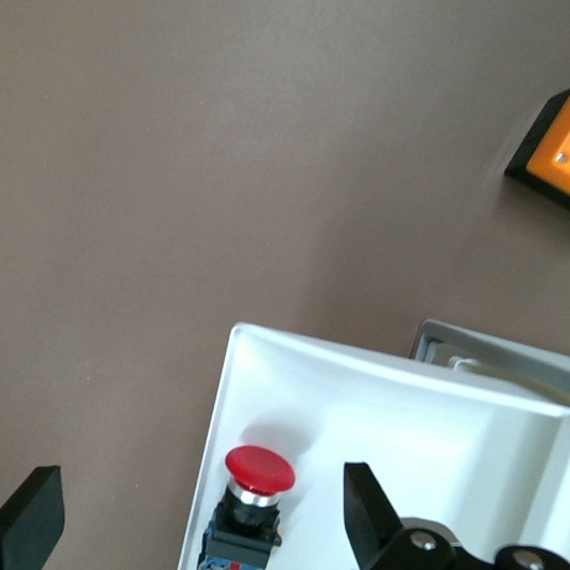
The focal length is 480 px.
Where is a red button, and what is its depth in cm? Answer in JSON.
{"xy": [260, 470], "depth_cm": 24.9}
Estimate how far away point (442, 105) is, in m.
0.389
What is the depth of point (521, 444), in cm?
25.4
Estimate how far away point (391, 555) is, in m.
0.100
